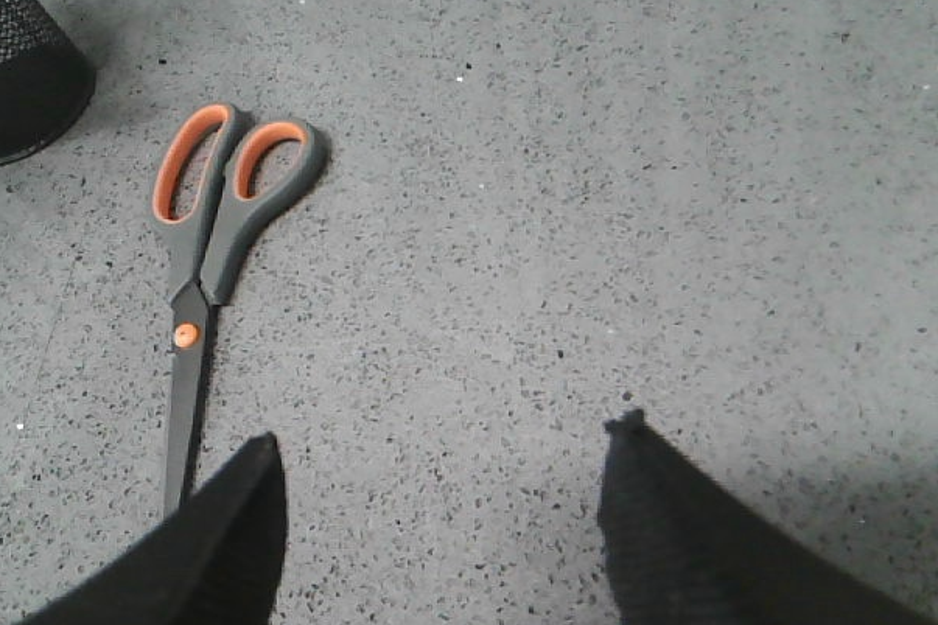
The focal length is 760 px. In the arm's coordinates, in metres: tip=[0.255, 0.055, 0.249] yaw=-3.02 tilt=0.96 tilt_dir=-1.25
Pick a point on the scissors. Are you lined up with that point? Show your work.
Scissors: pixel (201, 265)
Spot straight below the gripper: (577, 622)
Gap right in the image ≈ -0.139 m
Gap up in the image ≈ 0.146 m
Image right, in the arm's axes = (cos(yaw), sin(yaw)) = (cos(-3.02), sin(-3.02)) = (-0.993, -0.121)
Image up, in the arm's axes = (-sin(yaw), cos(yaw)) = (0.121, -0.993)
Move = gap right · image right + gap up · image up = -0.139 · (-0.993, -0.121) + 0.146 · (0.121, -0.993) = (0.156, -0.128) m
New position = tip + move = (0.255, 0.055) + (0.156, -0.128) = (0.411, -0.073) m
Length of the move = √(0.156² + (-0.128)²) = 0.202 m
Lined up (within 0.02 m)? 0.202 ≥ 0.02, so no
